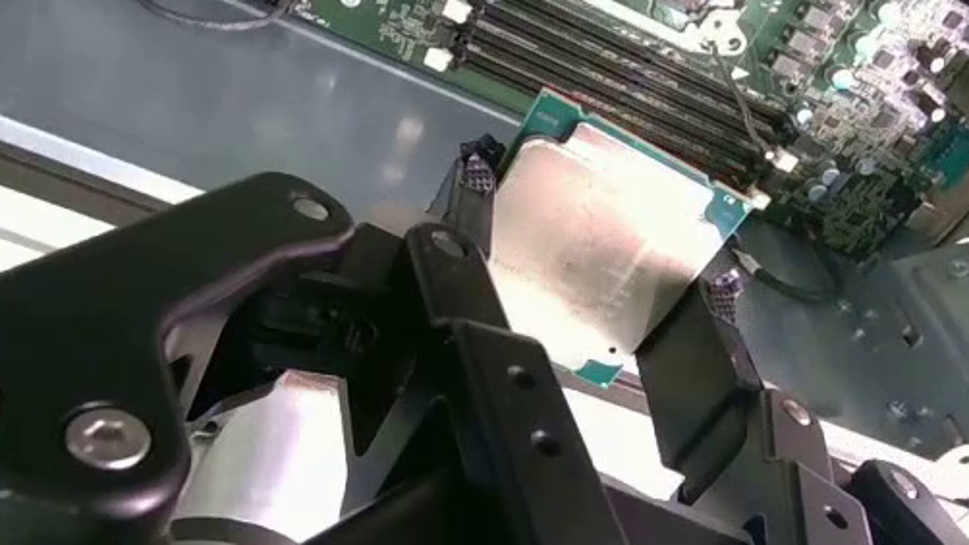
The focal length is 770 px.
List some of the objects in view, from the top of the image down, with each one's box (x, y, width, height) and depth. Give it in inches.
1. black RAM slot: [479, 6, 295, 133], 12.6 in
2. black RAM slot: [471, 19, 290, 139], 12.4 in
3. black RAM slot: [467, 23, 292, 139], 12.3 in
4. black RAM slot: [465, 46, 292, 143], 12.3 in

